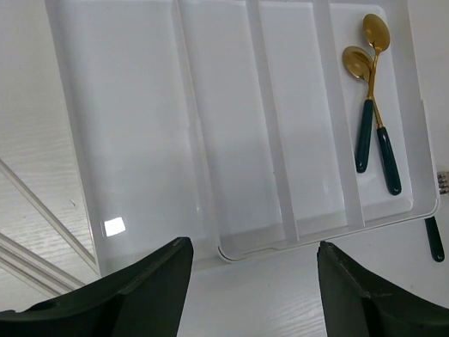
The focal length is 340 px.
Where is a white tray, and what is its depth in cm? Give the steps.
Location: (215, 109)
Edge pixels: (74, 141), (418, 84)
Size in the image = √((418 − 74)² + (141 − 84)²) = 349 px
Physical size ≈ 37.4 cm
Distance from the camera = focal length × physical size ÷ size in the image = 340 × 37.4 ÷ 349 = 36.4 cm
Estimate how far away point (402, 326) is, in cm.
5.6
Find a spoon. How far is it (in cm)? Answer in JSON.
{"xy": [356, 59], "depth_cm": 39.0}
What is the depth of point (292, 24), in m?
0.372
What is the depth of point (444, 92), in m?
0.449
